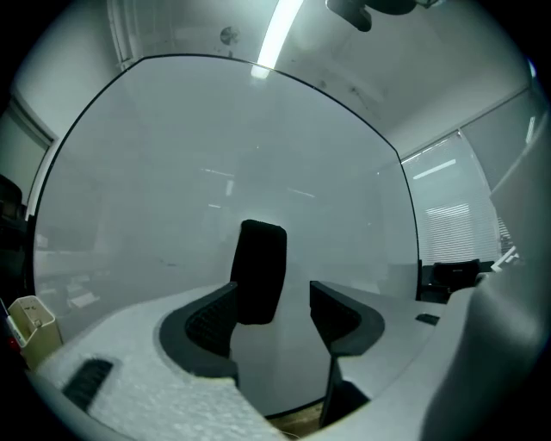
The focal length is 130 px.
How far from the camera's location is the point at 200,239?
5.29 inches

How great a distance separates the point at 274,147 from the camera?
0.20 m

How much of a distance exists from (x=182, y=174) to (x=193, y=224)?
6.6 centimetres

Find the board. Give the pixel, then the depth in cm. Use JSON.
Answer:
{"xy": [173, 173], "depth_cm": 13.4}

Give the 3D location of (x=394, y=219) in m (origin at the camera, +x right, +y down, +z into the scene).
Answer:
(0.359, -0.002, 0.312)

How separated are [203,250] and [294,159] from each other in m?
0.19

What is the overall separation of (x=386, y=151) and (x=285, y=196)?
1.890ft

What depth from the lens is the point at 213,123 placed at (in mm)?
165

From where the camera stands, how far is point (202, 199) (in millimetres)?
143

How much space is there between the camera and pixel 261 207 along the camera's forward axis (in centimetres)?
16.8

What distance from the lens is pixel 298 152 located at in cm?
21.2

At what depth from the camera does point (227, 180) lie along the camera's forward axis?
0.16 m

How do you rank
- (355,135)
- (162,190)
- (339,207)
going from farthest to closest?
(355,135)
(339,207)
(162,190)

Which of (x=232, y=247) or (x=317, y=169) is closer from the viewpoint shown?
(x=232, y=247)

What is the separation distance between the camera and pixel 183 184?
13.7cm

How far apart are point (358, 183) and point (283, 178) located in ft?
0.64

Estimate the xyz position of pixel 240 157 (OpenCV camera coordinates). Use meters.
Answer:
(-0.050, -0.089, 0.171)

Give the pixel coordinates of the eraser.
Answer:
(260,271)

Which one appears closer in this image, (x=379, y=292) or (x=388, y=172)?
(x=379, y=292)
